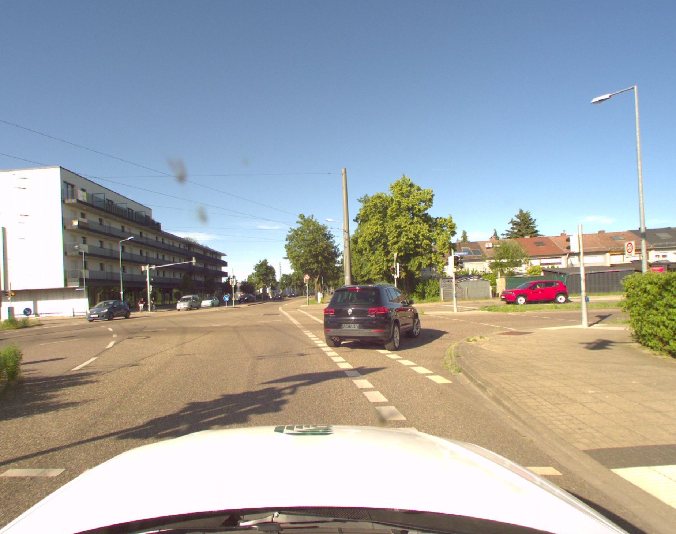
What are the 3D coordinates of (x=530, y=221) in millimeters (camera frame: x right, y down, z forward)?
(36933, -8530, 74862)

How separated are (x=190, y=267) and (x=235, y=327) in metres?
59.0

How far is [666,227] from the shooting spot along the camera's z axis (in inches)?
2213

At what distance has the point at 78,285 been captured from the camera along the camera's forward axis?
3597 centimetres

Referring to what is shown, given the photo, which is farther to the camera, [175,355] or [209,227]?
[209,227]

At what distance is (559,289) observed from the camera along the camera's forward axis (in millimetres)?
25452

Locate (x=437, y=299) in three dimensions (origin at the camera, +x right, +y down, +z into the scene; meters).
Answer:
(8.16, 2.71, 30.84)

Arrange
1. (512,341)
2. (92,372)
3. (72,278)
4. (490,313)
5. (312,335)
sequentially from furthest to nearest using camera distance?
(72,278) → (490,313) → (312,335) → (512,341) → (92,372)

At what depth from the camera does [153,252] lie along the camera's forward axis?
56596 millimetres

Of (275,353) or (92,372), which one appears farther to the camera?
(275,353)

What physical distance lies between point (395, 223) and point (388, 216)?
2391 mm

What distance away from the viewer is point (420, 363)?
722 centimetres

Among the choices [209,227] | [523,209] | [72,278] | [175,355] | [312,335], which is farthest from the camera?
[523,209]

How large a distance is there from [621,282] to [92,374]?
35.6 feet

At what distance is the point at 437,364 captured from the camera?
7.20 metres

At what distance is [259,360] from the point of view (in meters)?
7.52

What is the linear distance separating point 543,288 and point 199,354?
24.1 metres

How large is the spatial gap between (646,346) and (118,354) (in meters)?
11.6

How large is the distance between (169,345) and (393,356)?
6.46 meters

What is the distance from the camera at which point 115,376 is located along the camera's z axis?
240 inches

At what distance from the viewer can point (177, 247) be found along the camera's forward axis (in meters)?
66.2

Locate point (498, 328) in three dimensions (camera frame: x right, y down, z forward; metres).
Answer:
(5.29, 2.08, 12.52)

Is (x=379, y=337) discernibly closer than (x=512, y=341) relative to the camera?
Yes
